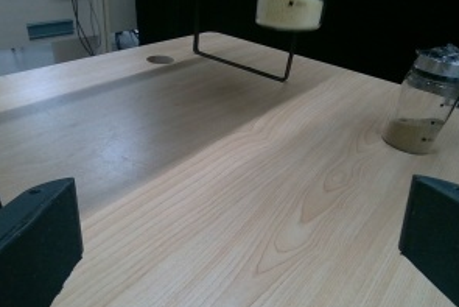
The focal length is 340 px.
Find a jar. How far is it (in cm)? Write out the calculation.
Pixel: (430, 98)
Endpoints: (408, 152), (450, 44)
Size in pixels = sqrt((450 - 408)**2 + (152 - 44)**2) = 116 px
Real size ~ 13.4 cm
Distance = focal length * real size / size in pixels = 340 * 13.4 / 116 = 39.3 cm
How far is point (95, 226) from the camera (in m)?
0.287
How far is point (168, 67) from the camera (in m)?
0.651
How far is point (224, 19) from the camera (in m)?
1.381
